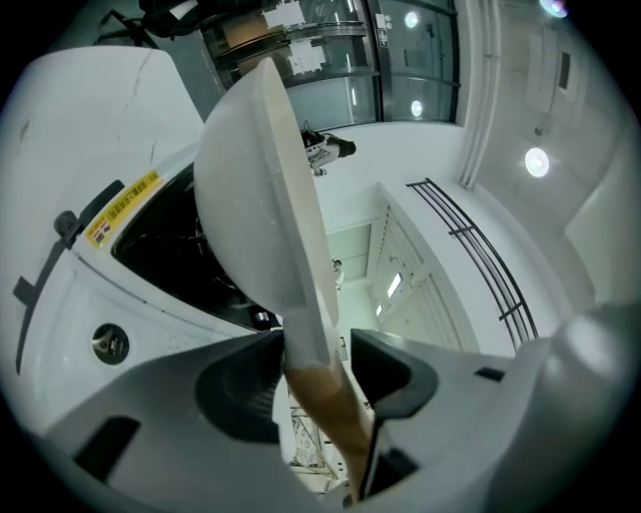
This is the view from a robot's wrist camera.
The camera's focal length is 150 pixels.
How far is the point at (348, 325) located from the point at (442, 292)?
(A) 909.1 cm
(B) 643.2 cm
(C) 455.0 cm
(C)
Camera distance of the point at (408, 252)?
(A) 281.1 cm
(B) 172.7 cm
(A)
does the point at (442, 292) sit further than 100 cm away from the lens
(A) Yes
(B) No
(A)
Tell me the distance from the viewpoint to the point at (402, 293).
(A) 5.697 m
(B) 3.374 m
(B)
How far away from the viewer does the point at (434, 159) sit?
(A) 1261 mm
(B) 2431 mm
(B)
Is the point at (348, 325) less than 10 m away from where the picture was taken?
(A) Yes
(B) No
(A)
